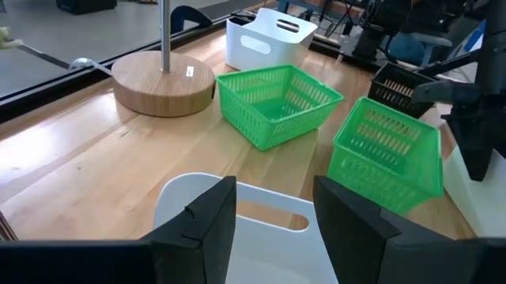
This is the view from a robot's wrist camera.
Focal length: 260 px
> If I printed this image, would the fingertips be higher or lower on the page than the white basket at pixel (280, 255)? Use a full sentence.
In the image, the fingertips appear higher than the white basket at pixel (280, 255).
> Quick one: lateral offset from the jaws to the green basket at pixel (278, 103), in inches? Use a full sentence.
Taken left-right from the claw, the green basket at pixel (278, 103) is located 1.1 in right.
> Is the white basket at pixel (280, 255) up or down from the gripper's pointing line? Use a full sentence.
In the gripper frame, pointing straight at the white basket at pixel (280, 255) requires the gripper to move down.
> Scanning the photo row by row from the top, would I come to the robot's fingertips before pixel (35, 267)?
Yes.
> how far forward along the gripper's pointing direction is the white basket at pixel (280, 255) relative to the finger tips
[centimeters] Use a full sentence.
Measured along the approach axis, the fingertips are short of the white basket at pixel (280, 255) by 6.6 cm.
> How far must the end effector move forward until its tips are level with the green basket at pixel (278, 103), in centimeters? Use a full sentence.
Counting only the direction the gripper points, the green basket at pixel (278, 103) is ahead of the jaw tips by 33.2 cm.
